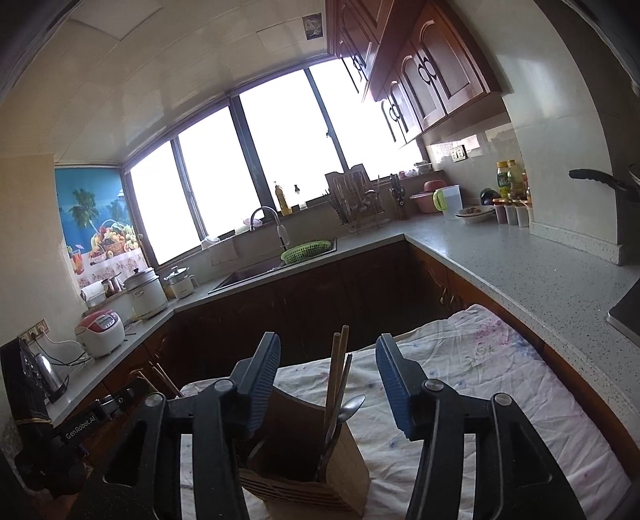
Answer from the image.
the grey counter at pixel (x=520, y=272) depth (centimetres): 39.7
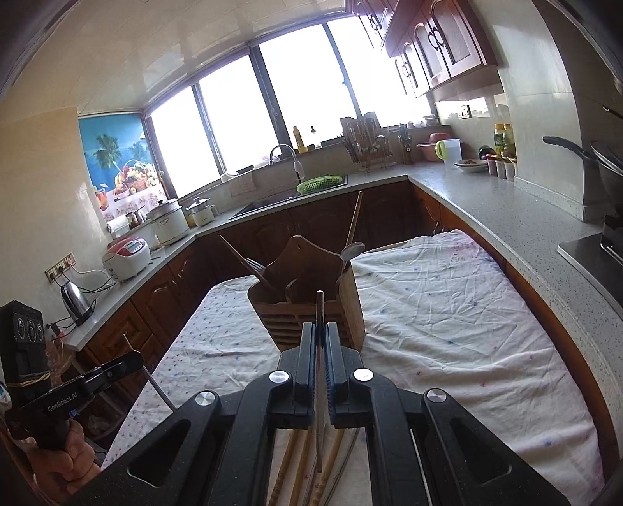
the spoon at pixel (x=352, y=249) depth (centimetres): 28.9
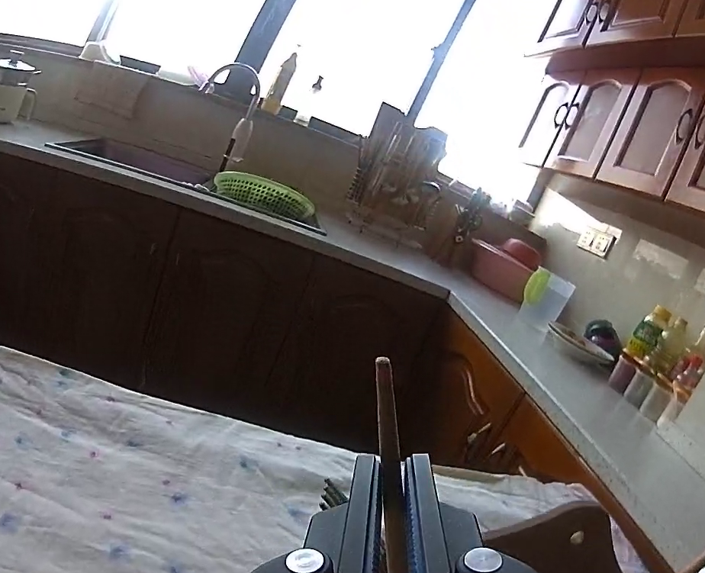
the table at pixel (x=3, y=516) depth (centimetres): 22.3
